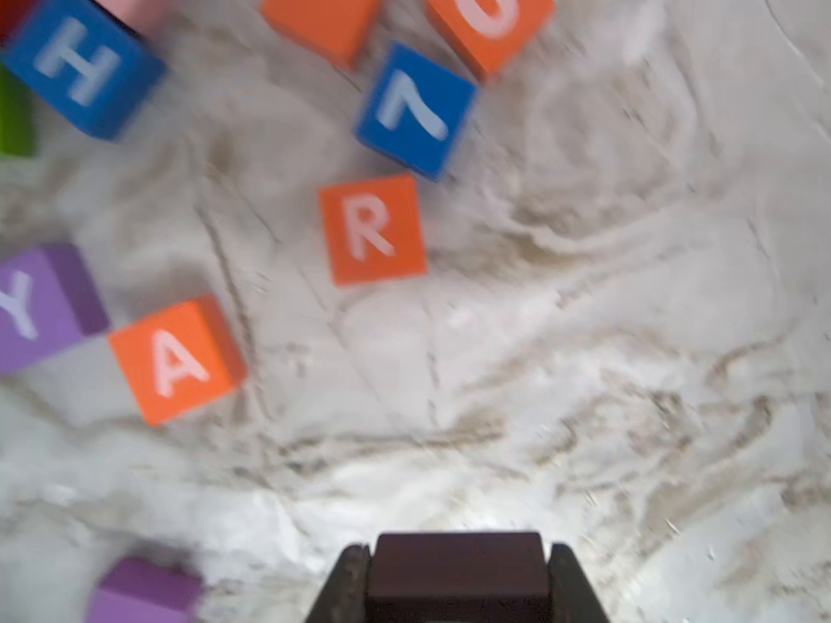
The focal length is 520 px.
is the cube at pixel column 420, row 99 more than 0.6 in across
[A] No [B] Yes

[B]

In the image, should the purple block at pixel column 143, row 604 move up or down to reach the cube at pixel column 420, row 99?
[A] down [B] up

[B]

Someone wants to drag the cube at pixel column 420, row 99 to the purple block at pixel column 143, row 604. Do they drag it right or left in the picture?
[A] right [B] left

[B]

